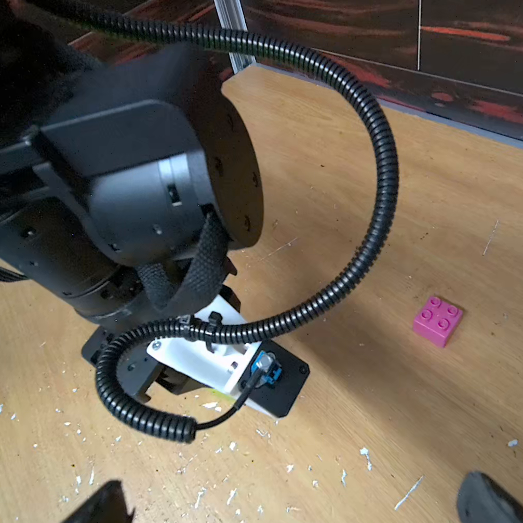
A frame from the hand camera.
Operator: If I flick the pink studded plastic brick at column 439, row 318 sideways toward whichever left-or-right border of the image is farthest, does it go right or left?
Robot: left
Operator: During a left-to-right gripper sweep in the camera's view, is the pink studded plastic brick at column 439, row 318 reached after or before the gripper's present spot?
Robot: after
